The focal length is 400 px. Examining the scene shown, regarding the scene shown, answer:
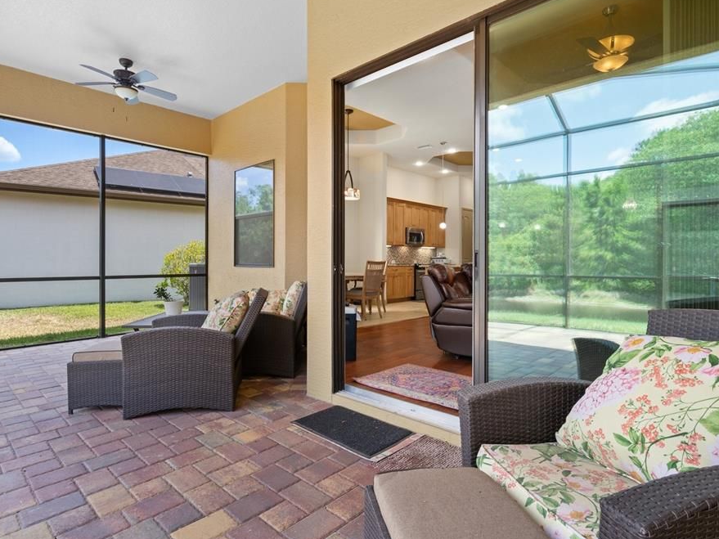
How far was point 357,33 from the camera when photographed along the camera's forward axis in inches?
110

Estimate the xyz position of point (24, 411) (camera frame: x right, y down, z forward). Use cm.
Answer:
(-235, 100, 277)

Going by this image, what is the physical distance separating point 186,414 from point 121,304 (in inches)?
155

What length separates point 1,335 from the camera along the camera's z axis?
5090 mm

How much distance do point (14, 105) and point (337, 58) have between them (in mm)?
4124

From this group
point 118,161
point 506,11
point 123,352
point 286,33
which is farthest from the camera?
point 118,161

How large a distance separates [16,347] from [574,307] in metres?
5.91

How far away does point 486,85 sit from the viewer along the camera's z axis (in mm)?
2197

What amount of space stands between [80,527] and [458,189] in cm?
1015

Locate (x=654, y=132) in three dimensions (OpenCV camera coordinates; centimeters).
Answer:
(132, -61, 180)

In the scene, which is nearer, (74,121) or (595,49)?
(595,49)

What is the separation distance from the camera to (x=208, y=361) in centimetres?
270

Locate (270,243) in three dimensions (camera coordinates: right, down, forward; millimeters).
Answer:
(-1169, -343, 5206)

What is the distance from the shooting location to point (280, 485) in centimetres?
186

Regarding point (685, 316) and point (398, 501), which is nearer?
point (398, 501)

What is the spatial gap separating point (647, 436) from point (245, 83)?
5.35 meters

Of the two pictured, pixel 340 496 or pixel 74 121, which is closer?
pixel 340 496

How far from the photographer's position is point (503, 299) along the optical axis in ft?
7.33

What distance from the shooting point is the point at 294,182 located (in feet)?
16.6

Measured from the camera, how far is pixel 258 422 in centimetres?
260

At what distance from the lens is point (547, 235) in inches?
83.2

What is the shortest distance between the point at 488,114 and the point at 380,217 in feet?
20.9

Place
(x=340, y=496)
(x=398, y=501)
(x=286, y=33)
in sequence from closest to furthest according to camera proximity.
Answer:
(x=398, y=501)
(x=340, y=496)
(x=286, y=33)
